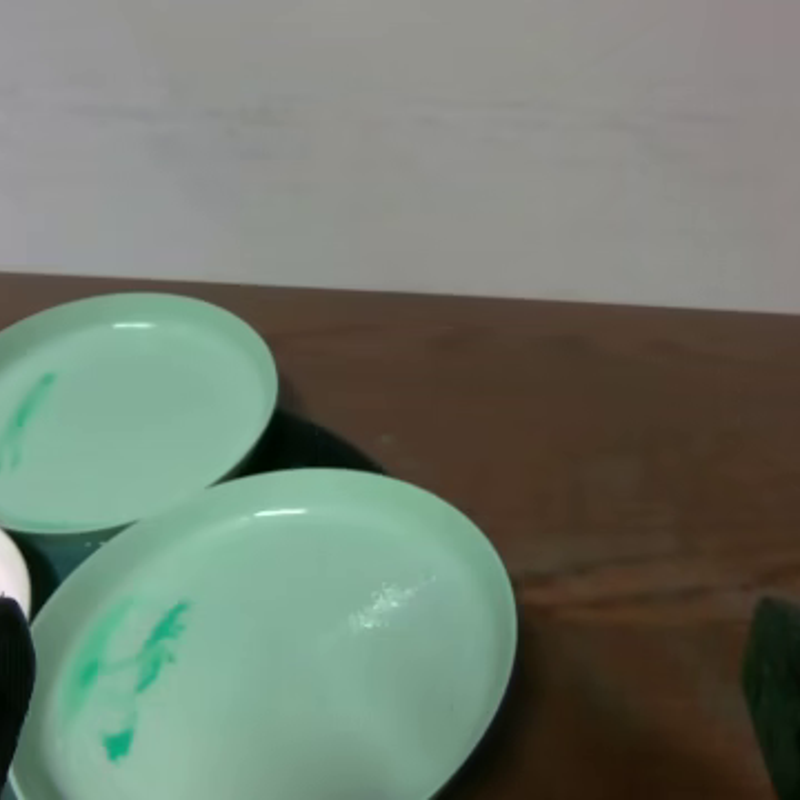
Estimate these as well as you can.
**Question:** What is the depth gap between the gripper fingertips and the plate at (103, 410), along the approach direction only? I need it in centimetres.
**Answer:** ~29.3 cm

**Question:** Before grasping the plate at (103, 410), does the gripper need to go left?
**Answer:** Yes

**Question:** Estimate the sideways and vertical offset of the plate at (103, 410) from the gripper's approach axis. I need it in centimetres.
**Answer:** Left 15.6 cm; down 10.4 cm

